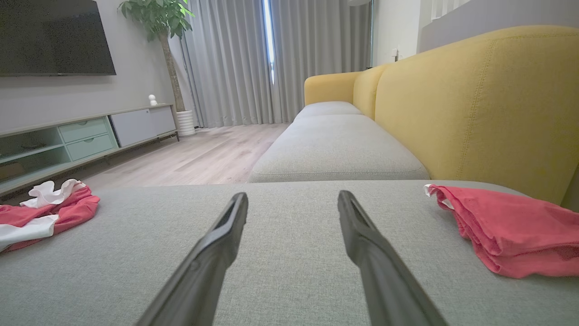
Prompt: Along the optical axis, what's the offset from pixel (418, 29) to pixel (358, 73)? No need to be exact. Reply in plain English.
Response: Around 110 cm deeper.

Prompt: Could you estimate how far pixel (447, 303) is from the camera? No need to be exact. Reply in plain English.
Response: Looks like 21 cm.

Prompt: Give the depth of pixel (520, 153) relative to the camera. No need to be exact. Reply in plain English.
Response: It's about 51 cm away.

